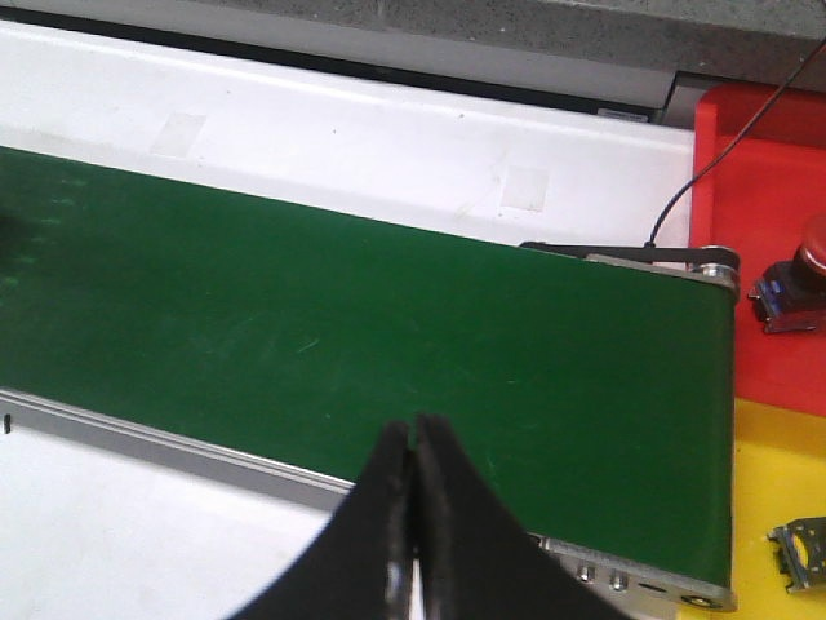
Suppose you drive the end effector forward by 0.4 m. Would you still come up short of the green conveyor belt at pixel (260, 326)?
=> no
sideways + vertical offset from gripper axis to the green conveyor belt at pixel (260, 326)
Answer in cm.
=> left: 8.2 cm and down: 6.1 cm
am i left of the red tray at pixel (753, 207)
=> yes
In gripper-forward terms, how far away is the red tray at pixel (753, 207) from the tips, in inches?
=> 13.5 in
